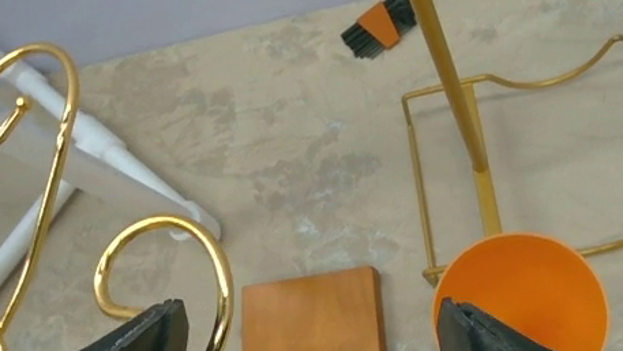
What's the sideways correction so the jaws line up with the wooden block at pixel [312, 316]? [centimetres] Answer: left 0.5 cm
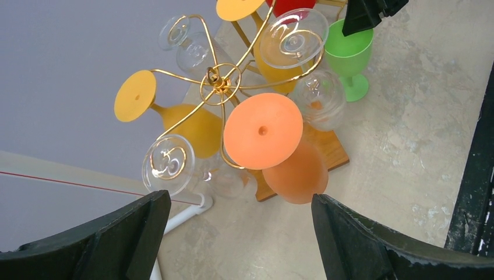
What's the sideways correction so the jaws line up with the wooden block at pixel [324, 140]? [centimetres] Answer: right 16.5 cm
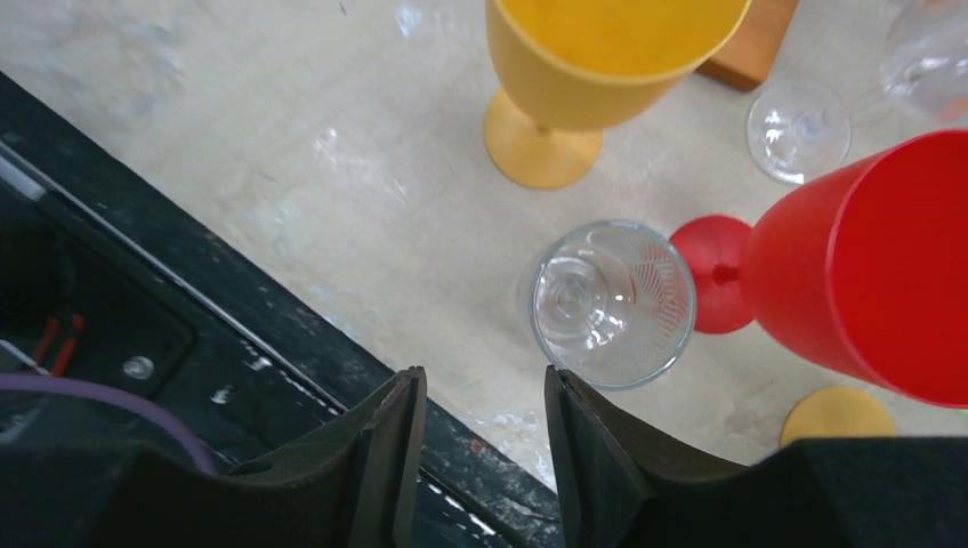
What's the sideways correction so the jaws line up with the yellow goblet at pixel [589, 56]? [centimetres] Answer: right 4.8 cm
